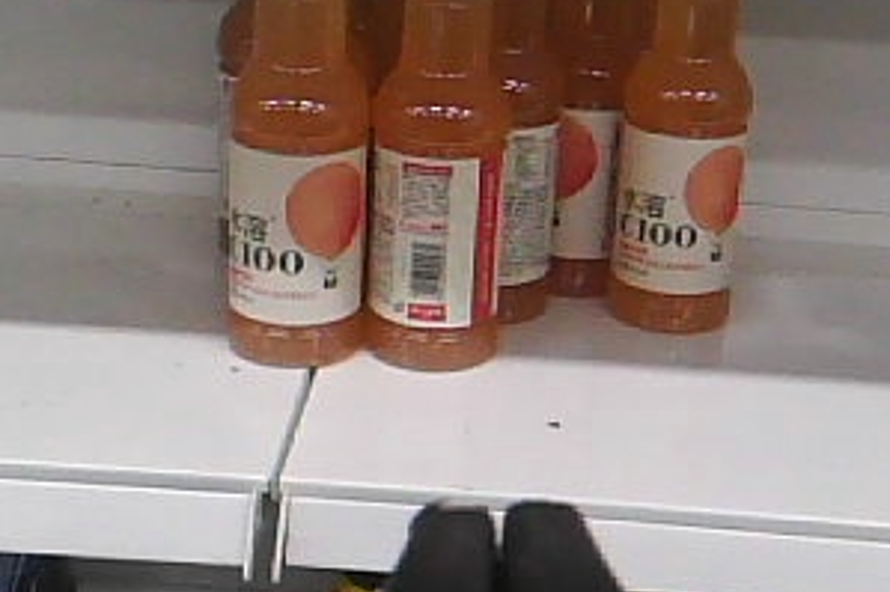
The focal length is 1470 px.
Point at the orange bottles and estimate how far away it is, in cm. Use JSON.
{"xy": [439, 144], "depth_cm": 64.4}
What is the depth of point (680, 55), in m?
0.709
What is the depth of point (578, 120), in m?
0.741
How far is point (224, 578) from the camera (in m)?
1.001
